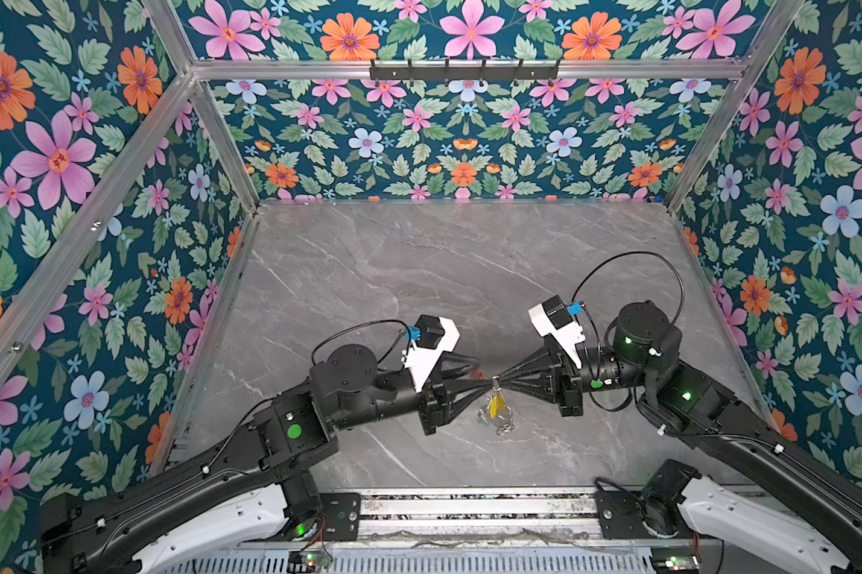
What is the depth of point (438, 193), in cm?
125.4
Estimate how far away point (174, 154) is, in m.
0.930
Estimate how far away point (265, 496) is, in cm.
62.4
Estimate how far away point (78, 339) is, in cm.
69.9
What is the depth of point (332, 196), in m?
1.256
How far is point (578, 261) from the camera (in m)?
1.109
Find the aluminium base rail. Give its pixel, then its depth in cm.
(484, 518), 76.8 cm
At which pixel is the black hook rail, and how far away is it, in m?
(410, 73), 0.937 m
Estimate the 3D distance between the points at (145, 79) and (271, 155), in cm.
34.1
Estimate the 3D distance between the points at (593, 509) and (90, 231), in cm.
93.9
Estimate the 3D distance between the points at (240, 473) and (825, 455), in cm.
96.4
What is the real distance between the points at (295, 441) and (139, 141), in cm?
62.5
